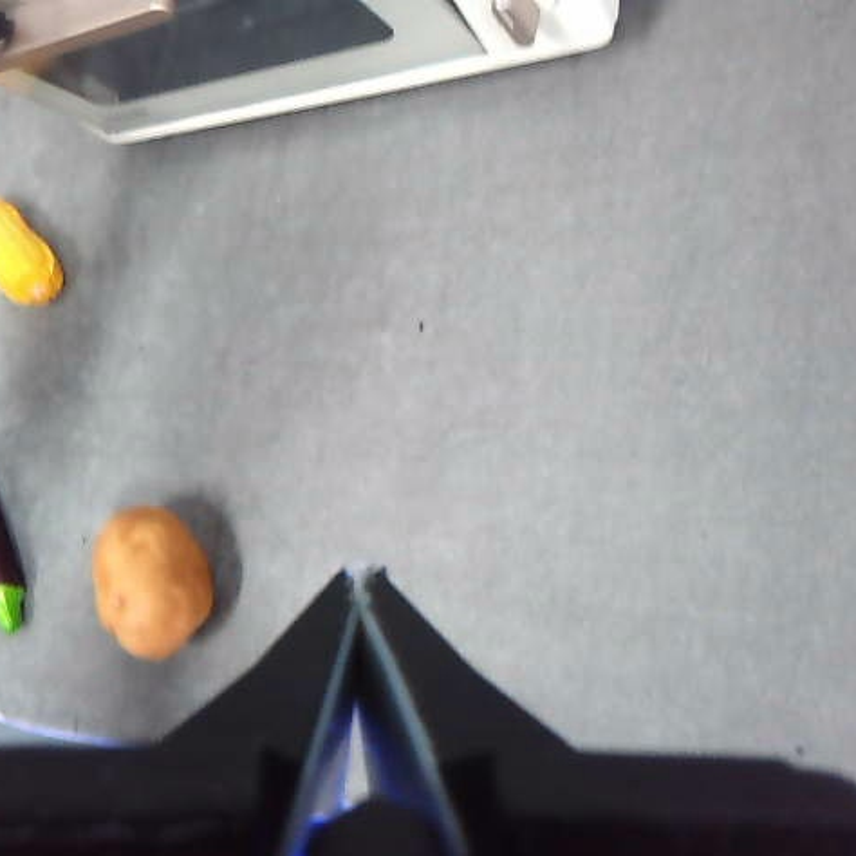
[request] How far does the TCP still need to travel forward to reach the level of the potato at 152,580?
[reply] 27.3 cm
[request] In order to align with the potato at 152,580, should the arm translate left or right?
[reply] Left
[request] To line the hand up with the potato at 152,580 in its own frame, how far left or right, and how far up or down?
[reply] 11.7 cm left / 16.6 cm down
